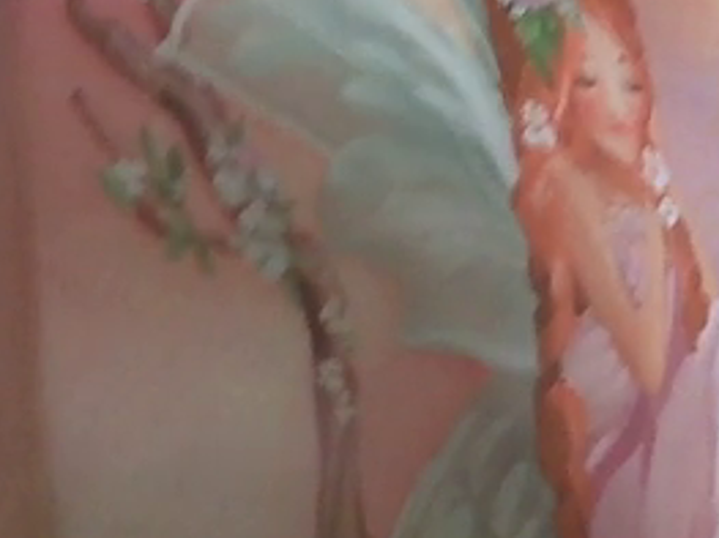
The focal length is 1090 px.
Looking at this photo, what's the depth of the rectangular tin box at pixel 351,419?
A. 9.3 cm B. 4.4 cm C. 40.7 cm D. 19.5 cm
A
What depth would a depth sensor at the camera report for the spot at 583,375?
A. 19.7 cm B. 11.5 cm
B
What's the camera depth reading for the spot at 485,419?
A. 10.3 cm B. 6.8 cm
A
